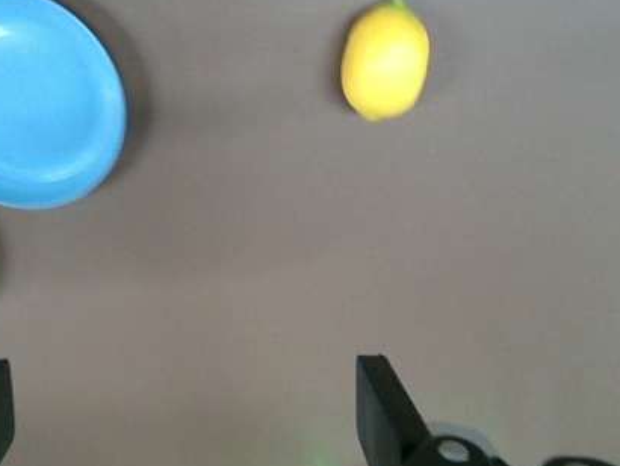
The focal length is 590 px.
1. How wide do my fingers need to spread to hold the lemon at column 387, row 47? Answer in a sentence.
The true width of the lemon at column 387, row 47 is 6 cm.
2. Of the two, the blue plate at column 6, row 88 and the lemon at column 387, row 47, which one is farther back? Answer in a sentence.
Ranking the blue plate at column 6, row 88 and the lemon at column 387, row 47 by depth, the farther comes out as the blue plate.
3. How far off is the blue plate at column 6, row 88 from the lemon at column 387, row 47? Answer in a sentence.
The lemon at column 387, row 47 and the blue plate at column 6, row 88 sit about 32 cm from each other.
